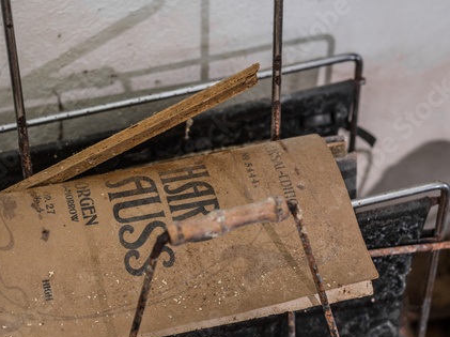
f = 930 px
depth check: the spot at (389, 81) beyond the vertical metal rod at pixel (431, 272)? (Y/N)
Y
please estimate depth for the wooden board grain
approximately 747 mm
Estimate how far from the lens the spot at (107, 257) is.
approximately 717 mm
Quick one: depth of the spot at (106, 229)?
approximately 725 mm
